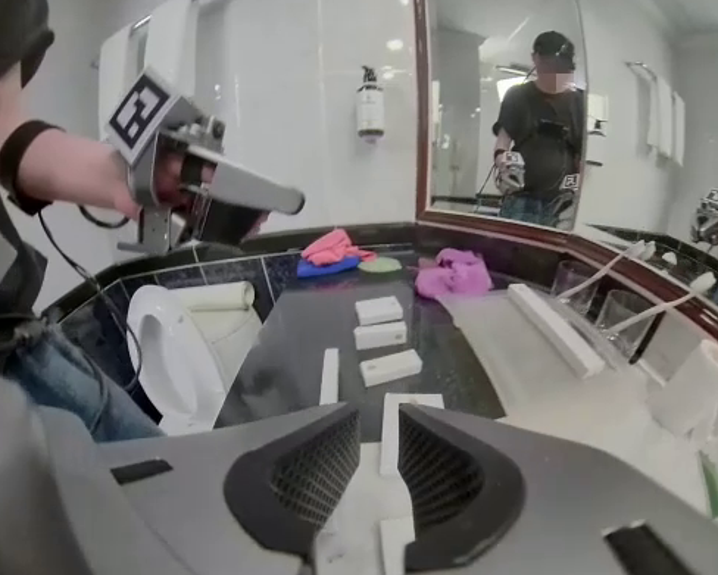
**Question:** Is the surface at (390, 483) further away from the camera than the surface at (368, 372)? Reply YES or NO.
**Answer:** NO

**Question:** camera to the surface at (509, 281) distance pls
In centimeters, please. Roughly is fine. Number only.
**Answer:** 44

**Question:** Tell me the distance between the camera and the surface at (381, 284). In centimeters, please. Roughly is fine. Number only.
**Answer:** 49

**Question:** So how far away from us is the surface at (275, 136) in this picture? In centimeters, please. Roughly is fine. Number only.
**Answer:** 51

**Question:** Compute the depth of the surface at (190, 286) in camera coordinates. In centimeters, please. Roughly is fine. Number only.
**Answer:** 71

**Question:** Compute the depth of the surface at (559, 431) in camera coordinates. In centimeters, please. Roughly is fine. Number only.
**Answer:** 13

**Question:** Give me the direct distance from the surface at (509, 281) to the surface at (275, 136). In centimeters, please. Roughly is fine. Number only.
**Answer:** 69

